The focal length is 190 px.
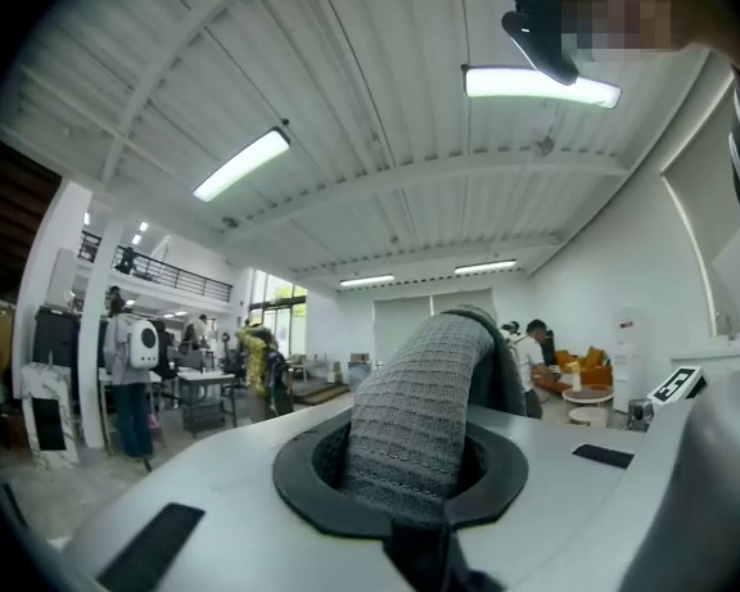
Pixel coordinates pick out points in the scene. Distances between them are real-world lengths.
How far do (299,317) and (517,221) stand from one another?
5362 mm

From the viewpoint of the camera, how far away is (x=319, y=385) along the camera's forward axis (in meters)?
4.613

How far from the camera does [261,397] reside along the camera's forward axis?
73.78 inches

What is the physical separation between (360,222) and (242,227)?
66.73 inches

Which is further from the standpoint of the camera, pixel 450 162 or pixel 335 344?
pixel 335 344

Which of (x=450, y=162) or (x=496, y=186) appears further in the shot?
(x=496, y=186)

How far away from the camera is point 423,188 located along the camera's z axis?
6.652 feet

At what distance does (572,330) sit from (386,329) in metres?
4.575

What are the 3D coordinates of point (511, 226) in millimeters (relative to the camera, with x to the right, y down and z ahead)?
(2288, -1159, 2604)

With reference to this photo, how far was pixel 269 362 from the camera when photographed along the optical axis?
6.645 feet

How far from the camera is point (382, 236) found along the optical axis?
3074mm

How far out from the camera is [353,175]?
6.130 feet

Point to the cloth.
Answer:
[423, 383]

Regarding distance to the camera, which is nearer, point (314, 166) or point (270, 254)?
point (314, 166)

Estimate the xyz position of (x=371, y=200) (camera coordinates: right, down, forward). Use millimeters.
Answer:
(8, -1170, 2269)

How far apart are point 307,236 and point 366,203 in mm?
1190

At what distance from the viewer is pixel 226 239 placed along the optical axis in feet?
8.588

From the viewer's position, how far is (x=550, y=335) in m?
3.364
